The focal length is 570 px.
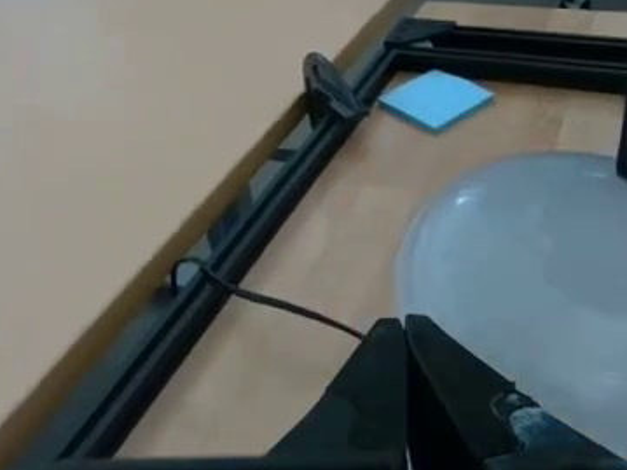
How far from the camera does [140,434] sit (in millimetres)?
294

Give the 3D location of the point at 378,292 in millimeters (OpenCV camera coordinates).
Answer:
(40, 35, 342)

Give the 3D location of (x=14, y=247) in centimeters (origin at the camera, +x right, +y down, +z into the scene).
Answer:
(-21.2, 0.9, 41.6)

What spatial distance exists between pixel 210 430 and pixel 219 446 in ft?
0.035

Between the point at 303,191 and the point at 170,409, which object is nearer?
the point at 170,409

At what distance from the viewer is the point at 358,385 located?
0.075m

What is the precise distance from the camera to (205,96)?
0.542m

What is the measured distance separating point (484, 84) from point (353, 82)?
11.7cm

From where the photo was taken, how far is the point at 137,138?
1.653 ft

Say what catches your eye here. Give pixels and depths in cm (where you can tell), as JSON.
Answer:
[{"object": "blue note", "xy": [435, 96], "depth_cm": 48.5}, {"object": "globe", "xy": [610, 303]}]

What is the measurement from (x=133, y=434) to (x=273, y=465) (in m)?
0.287

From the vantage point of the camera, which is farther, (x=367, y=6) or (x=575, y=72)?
(x=367, y=6)

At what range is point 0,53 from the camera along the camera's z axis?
69.4 centimetres

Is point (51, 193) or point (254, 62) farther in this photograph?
point (254, 62)

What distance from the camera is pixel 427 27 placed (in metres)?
0.552

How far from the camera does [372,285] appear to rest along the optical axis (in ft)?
1.135

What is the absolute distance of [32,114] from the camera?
0.565 m

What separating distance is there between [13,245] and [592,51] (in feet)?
1.642
